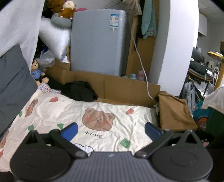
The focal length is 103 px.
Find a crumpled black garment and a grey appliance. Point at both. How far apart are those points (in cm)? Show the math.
Crumpled black garment: pixel (79, 92), depth: about 80.9 cm
Grey appliance: pixel (96, 42), depth: about 73.8 cm
Difference across the image: about 43.0 cm
Depth difference = 80.9 - 73.8 = 7.1 cm
Distance = sqrt(difference across the image^2 + depth difference^2) = sqrt(43.0^2 + 7.1^2) = 43.6 cm
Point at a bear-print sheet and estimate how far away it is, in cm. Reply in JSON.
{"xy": [98, 119], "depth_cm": 66.1}
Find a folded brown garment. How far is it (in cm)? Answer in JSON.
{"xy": [174, 112], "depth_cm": 58.7}
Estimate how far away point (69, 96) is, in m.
0.814
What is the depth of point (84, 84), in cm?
85.1
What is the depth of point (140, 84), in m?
0.773
